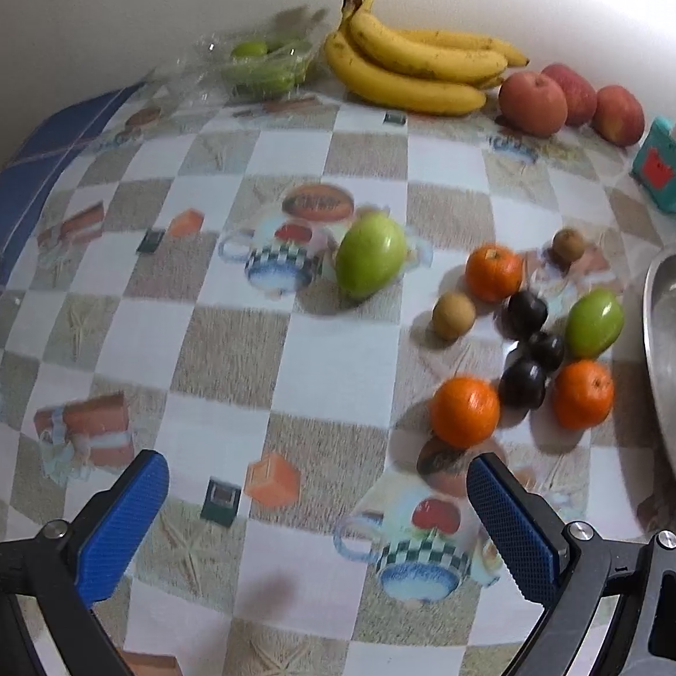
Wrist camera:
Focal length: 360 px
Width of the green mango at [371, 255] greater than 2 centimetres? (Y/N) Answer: Y
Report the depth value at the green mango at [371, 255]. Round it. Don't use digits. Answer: twenty centimetres
